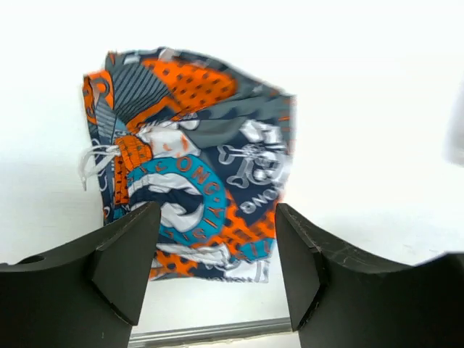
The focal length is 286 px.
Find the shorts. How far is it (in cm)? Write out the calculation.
Location: (196, 167)
Opposite edges: (184, 276), (189, 52)
Span in pixels = sqrt((189 - 184)^2 + (276 - 52)^2) = 224 px
Actual span ≈ 29.0 cm
Depth = focal length * actual span / span in pixels = 286 * 29.0 / 224 = 37.0 cm
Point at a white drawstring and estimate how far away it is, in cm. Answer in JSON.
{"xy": [107, 150], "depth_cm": 34.0}
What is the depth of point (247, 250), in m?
0.41
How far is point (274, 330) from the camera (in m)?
0.52
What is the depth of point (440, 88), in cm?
49.8
